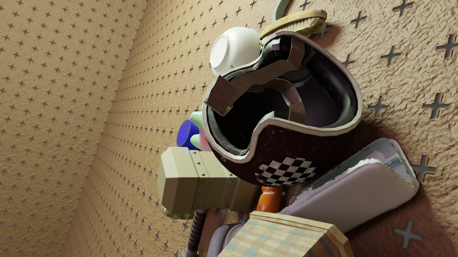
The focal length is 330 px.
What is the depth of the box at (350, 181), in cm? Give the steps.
Endpoints: (281, 214), (393, 139)
Actual size ~ 19.1 cm
Size in pixels = sqrt((393 - 281)**2 + (214 - 139)**2) = 135 px
Distance from the camera = focal length * actual size / size in pixels = 330 * 19.1 / 135 = 46.7 cm
